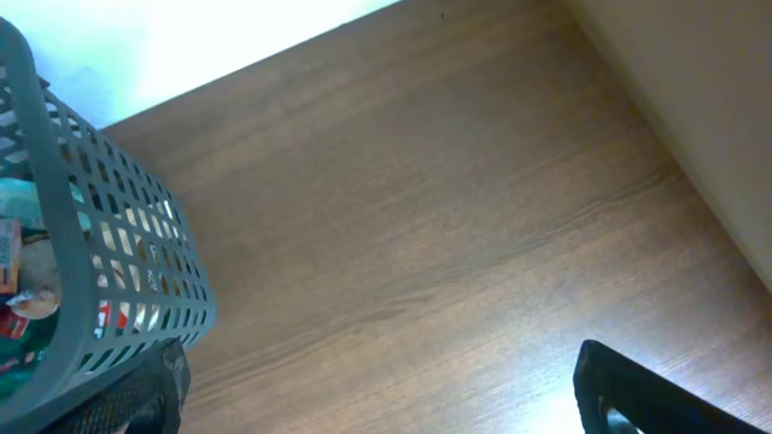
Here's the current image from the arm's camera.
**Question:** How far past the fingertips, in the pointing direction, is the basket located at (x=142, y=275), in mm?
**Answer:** 193 millimetres

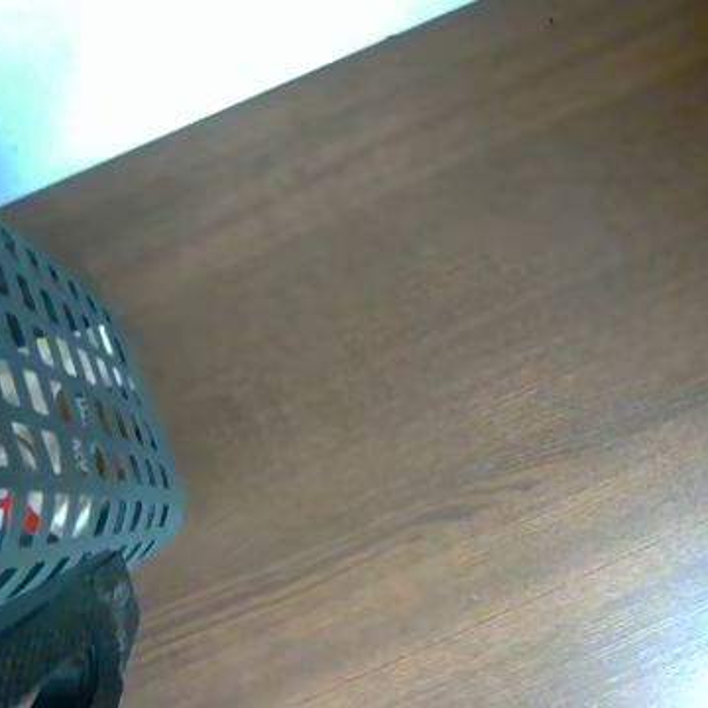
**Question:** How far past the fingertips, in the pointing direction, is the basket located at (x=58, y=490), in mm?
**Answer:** 163 millimetres

